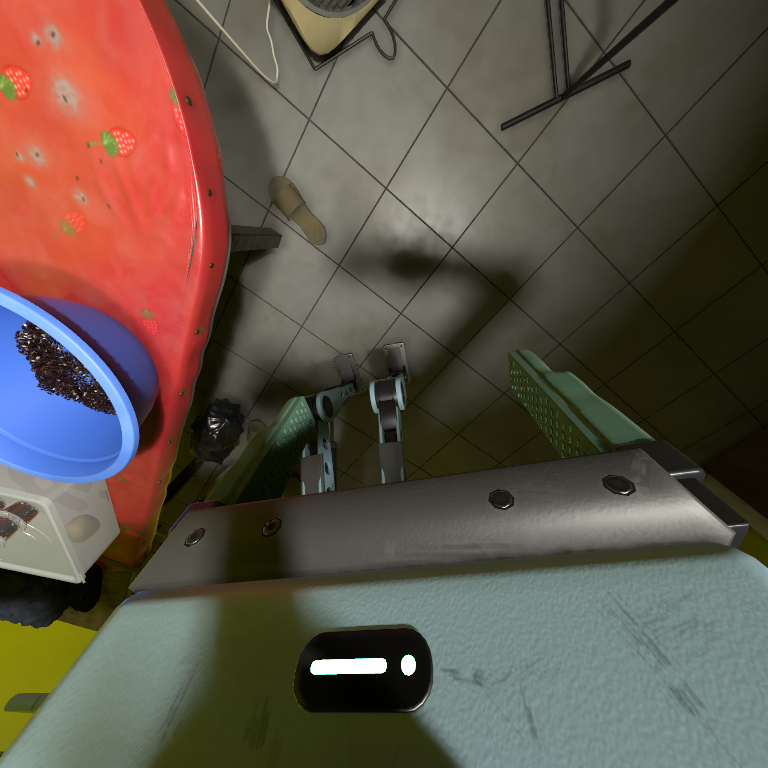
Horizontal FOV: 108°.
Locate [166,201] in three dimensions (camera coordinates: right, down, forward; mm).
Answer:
(-278, -233, 354)

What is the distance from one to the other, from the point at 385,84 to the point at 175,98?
789 millimetres

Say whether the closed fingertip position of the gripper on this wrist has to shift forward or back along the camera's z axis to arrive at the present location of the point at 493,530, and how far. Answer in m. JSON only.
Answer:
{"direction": "back", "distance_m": 0.103}

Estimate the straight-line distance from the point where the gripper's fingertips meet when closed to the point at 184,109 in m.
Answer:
0.430

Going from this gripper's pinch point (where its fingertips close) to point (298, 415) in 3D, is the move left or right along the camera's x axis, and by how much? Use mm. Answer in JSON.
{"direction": "left", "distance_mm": 56}

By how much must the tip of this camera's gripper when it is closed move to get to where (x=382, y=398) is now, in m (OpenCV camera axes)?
(-0.015, 0.035, 0.596)

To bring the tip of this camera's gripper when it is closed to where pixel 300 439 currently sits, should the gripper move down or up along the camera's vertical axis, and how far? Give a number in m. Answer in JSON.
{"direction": "down", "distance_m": 0.025}

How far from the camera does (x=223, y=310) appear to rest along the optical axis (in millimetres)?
1160

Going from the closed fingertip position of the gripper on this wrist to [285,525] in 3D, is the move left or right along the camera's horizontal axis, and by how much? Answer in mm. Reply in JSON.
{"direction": "left", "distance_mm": 33}

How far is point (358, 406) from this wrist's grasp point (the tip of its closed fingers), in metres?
1.199

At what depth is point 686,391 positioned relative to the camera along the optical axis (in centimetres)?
119.9

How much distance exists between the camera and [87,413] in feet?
1.631

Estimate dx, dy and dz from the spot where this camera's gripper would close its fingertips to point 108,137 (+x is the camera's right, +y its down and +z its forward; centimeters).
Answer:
(-33.6, -29.5, 17.5)

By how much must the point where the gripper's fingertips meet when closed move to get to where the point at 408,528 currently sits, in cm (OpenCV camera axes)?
(-0.6, 2.5, -9.8)

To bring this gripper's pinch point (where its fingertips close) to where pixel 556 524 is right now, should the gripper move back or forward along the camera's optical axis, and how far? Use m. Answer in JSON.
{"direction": "back", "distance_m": 0.105}

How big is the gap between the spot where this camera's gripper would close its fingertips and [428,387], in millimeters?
1132

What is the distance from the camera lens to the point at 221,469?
5.250 ft

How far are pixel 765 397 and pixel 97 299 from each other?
222.0 cm

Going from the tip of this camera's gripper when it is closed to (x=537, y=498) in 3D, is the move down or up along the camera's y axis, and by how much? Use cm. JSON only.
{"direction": "down", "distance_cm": 1.8}

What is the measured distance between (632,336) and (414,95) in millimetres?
1155
